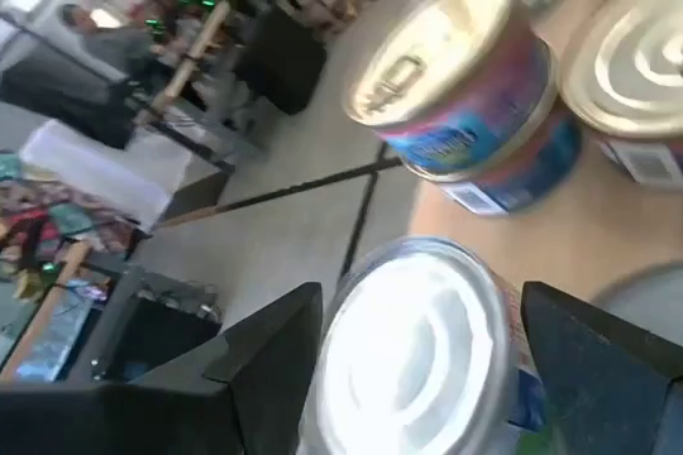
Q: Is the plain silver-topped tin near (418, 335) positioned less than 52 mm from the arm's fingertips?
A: yes
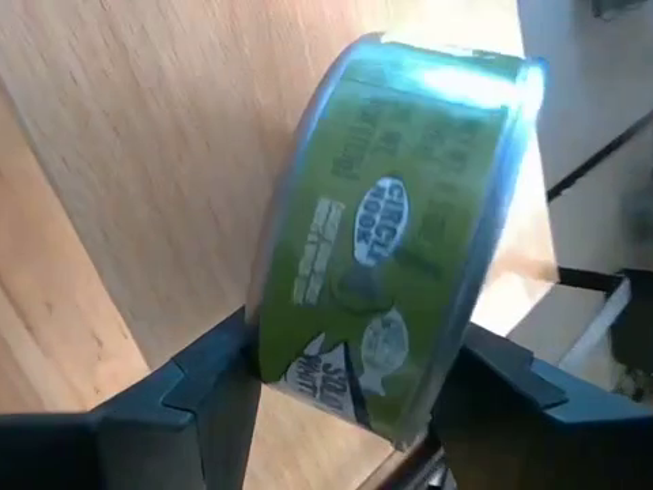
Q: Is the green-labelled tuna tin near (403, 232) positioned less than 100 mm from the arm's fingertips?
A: yes
